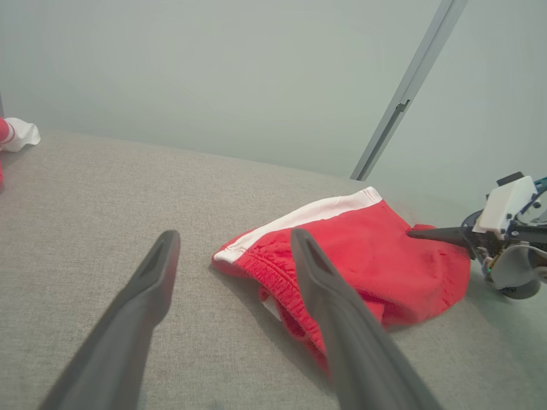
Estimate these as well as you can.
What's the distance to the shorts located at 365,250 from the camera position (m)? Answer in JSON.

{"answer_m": 0.272}

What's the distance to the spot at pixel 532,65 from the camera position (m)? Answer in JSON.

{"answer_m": 0.844}

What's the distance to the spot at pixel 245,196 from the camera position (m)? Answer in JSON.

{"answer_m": 0.353}

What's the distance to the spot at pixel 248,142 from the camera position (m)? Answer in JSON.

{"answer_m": 0.769}

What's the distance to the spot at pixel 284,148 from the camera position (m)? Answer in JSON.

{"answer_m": 0.810}

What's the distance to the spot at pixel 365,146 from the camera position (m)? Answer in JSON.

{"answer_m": 0.873}

